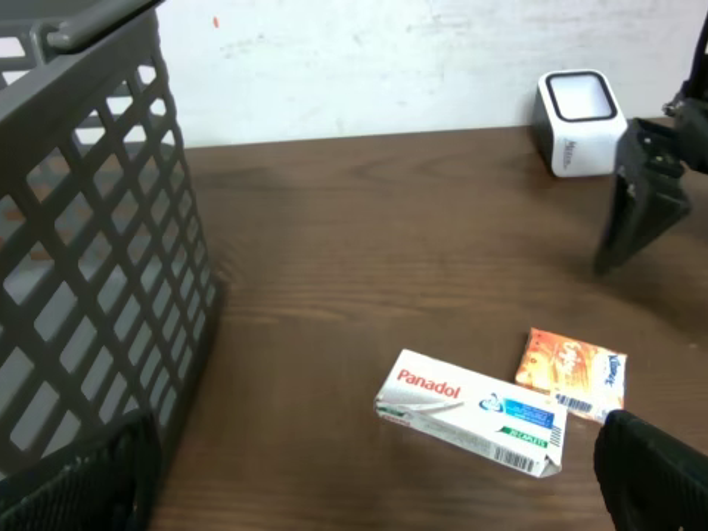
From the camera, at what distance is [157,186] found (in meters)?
0.296

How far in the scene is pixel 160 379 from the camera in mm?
310

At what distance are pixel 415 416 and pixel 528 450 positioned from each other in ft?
0.261

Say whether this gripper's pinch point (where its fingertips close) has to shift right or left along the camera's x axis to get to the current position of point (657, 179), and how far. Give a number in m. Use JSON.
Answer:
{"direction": "right", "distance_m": 0.148}

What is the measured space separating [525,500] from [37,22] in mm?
452

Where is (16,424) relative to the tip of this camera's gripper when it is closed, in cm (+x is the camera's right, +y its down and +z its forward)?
(-13.2, 2.7, 9.2)

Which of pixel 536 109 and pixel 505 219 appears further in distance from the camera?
pixel 536 109

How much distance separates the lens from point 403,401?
34.3cm

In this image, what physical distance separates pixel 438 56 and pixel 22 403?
0.574m

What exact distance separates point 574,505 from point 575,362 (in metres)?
0.097

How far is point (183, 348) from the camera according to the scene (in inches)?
13.60

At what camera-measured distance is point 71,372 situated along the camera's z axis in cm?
22.4

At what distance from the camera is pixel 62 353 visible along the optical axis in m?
0.226

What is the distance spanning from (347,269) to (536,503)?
264 mm

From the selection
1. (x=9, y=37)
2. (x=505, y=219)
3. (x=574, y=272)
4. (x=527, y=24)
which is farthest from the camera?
(x=527, y=24)

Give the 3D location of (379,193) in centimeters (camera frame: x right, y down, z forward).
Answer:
(3.1, -8.5, 57.0)

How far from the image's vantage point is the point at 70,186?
8.37 inches

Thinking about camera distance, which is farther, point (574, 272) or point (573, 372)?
point (574, 272)

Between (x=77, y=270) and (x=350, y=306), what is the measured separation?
0.257 metres

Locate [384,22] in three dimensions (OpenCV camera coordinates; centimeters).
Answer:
(3.7, -29.6, 58.1)

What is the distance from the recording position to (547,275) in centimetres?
45.0

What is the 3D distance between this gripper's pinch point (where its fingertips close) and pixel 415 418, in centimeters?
26.1

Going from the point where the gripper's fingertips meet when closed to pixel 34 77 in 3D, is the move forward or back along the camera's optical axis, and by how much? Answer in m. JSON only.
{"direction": "forward", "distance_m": 0.086}

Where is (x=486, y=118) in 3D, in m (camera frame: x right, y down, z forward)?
(0.183, -0.203, 0.653)

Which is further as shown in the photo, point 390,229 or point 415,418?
point 390,229

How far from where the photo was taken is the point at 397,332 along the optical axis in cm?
41.9

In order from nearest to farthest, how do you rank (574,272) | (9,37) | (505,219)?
(9,37) → (574,272) → (505,219)
